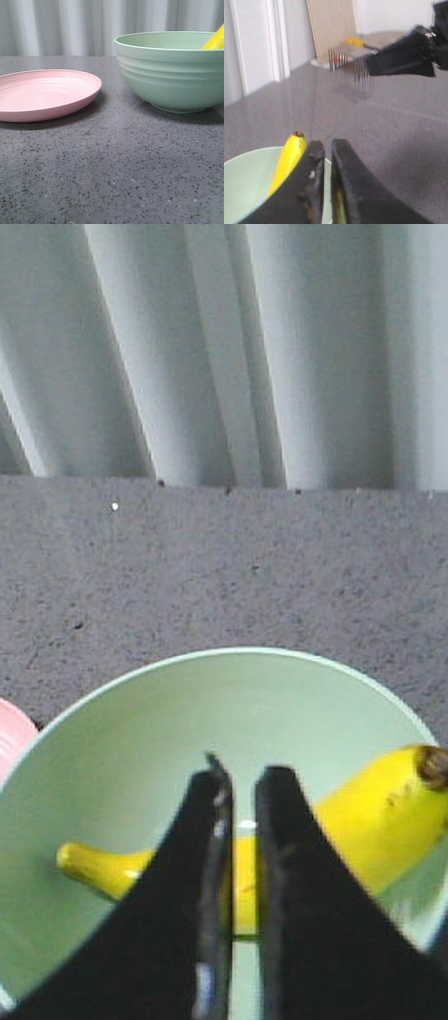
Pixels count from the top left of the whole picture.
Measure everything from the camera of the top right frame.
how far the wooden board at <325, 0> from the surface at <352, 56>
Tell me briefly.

About 220 millimeters.

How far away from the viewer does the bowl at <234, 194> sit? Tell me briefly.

Estimated at 500 millimeters.

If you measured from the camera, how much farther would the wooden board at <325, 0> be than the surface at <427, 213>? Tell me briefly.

I'd say 524 millimeters.

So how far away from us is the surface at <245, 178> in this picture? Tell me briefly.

Depth: 515 millimeters.

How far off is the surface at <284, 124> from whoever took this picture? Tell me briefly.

I'd say 761 millimeters.

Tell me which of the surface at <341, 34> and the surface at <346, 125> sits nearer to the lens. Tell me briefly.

Going with the surface at <346, 125>.

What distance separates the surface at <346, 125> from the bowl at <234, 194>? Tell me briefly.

About 323 millimeters apart.

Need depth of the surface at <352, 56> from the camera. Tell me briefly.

1004 millimeters or so.

